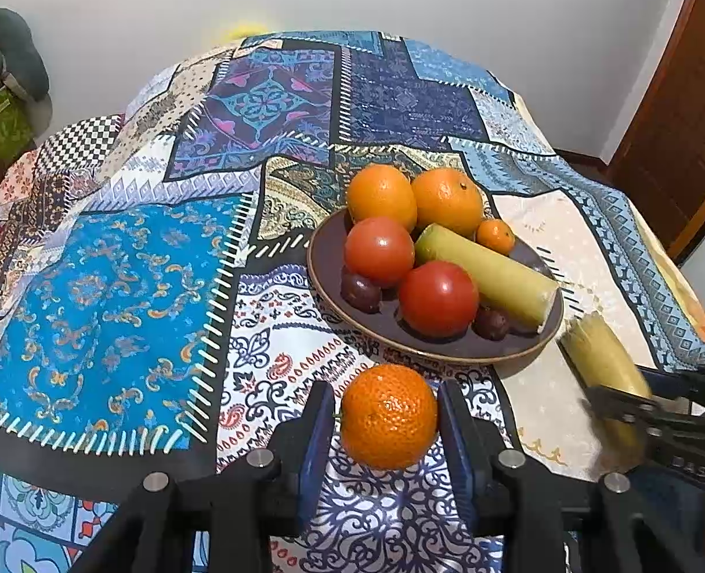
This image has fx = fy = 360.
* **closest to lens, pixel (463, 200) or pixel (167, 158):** pixel (463, 200)
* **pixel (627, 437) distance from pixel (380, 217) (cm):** 21.7
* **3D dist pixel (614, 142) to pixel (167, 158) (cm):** 242.1
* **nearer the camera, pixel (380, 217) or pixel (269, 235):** pixel (380, 217)
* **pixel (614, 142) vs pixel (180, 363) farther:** pixel (614, 142)
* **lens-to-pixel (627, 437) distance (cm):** 15.6
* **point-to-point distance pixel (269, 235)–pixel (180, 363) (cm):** 13.1
